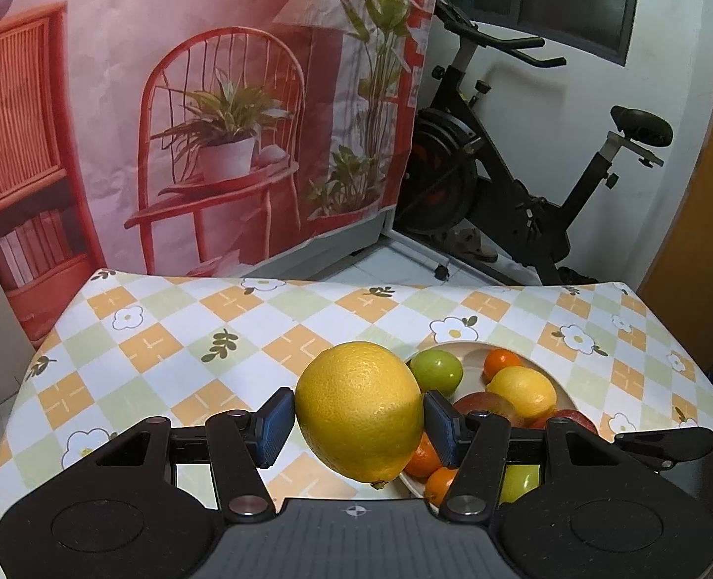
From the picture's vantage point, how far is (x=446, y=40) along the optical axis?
1112 millimetres

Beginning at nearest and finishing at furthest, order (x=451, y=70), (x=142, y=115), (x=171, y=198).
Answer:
(x=142, y=115) → (x=171, y=198) → (x=451, y=70)

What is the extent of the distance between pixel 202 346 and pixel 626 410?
1.584 feet

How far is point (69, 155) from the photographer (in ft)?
1.456

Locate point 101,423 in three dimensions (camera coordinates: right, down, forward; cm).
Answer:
(-23.0, 11.7, 25.8)

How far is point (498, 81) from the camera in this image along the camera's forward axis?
1261 millimetres

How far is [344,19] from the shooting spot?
0.744 metres

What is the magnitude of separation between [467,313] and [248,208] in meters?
0.607

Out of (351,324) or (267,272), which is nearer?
(351,324)

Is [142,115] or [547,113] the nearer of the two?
[142,115]

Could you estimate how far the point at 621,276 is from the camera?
4.100ft

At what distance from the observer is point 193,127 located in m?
0.626

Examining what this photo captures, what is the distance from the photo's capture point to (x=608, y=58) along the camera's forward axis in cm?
93.8

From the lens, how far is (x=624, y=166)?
1.081 meters

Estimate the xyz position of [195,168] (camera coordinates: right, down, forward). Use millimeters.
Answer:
(-328, -250, 680)

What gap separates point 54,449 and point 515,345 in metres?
0.500

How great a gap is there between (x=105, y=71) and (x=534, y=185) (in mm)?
1460

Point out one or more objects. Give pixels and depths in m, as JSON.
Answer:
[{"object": "worktop", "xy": [176, 341], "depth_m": 0.353}, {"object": "lemon", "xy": [359, 415], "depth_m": 0.127}]
